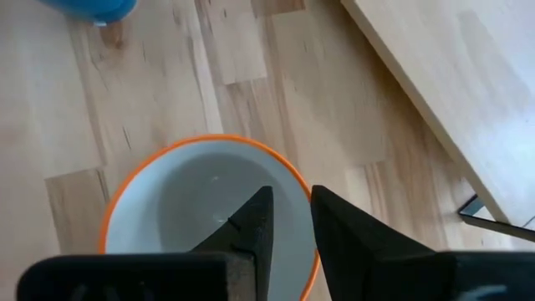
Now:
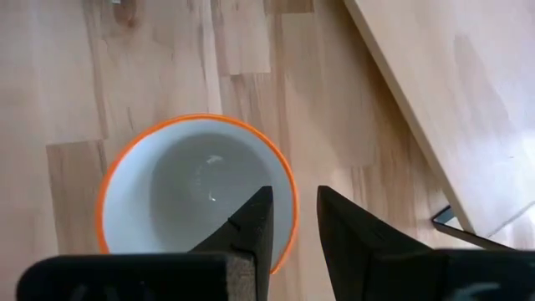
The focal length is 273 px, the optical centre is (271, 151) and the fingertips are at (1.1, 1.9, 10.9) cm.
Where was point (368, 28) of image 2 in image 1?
[364, 18]
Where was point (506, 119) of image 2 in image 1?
[528, 94]
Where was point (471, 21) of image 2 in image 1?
out of view
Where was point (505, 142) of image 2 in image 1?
[530, 120]
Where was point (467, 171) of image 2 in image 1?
[492, 156]
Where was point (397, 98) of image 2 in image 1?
[404, 87]
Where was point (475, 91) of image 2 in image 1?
[489, 69]
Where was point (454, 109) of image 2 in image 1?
[468, 90]
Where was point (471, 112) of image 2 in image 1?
[488, 91]
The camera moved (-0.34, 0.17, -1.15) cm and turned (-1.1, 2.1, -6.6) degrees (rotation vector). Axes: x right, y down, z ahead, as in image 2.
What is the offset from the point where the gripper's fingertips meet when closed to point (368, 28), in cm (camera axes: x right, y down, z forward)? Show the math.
Same point in image 1: (364, 18)
Lens distortion: small
Without the rotation = (364, 18) rotated by (1.1, -2.1, 6.6) degrees = (369, 24)
Shift in y = 24 - 28 = -4 px, too small to triangulate
Depth ≈ 19.6 cm
Right of the camera = (x - centre x) · depth / focal length = (368 - 271) · 19.6 / 273 = 7.0 cm
Down from the camera = (y - centre y) · depth / focal length = (28 - 151) · 19.6 / 273 = -8.8 cm
Offset = (right, down, depth) - fingertips = (7.0, -8.8, 19.6) - (1.1, 1.9, 10.9) = (5.9, -10.7, 8.7) cm
Would the fingertips close on that exact spot? no
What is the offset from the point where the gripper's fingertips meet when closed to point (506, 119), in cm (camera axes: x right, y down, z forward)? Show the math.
Same point in image 1: (528, 94)
Lens distortion: small
Without the rotation = (528, 94) rotated by (1.1, -2.1, 6.6) degrees = (515, 119)
Shift in x = 515 - 506 = 9 px, too small to triangulate
Depth ≈ 21.3 cm
Right of the camera ≈ 18.7 cm
Down from the camera ≈ -2.6 cm
Offset = (right, down, depth) - fingertips = (18.7, -2.6, 21.3) - (1.1, 1.9, 10.9) = (17.6, -4.5, 10.4) cm
Would the fingertips close on that exact spot? no
